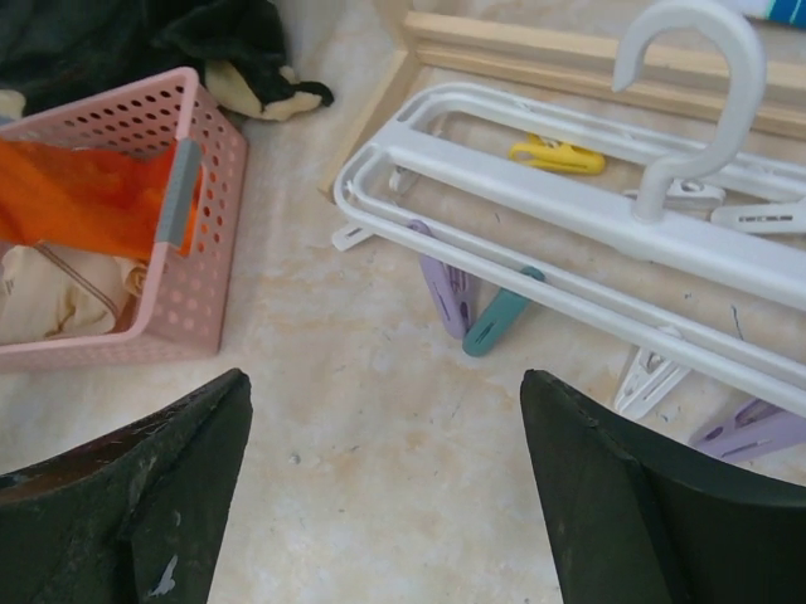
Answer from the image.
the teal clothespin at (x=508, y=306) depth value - 29.5 centimeters
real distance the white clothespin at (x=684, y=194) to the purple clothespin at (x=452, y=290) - 14.3 centimeters
